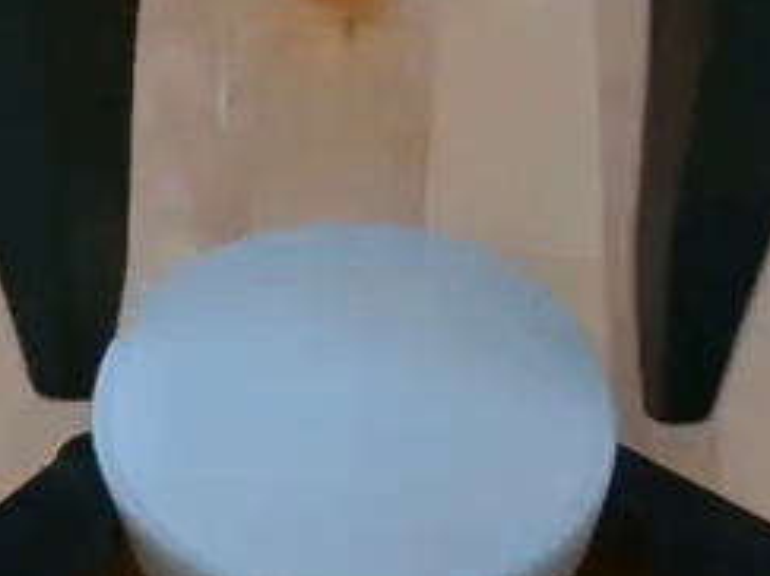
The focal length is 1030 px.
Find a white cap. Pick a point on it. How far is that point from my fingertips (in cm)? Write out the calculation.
Where the fingertips would meet: at (350, 466), depth ~ 11.0 cm
White cap: at (356, 409), depth ~ 8.6 cm
Forward = object depth - fingertip depth = 8.6 - 11.0 = -2.4 cm
Right of the fingertips ~ -0.2 cm
Down from the fingertips ~ -0.9 cm
Total distance = sqrt(forward**2 + right**2 + down**2) = sqrt((-2.4)**2 + (-0.2)**2 + (-0.9)**2) = 2.6 cm
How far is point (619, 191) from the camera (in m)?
0.27
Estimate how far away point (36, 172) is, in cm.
9.4
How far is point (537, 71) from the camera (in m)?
0.30
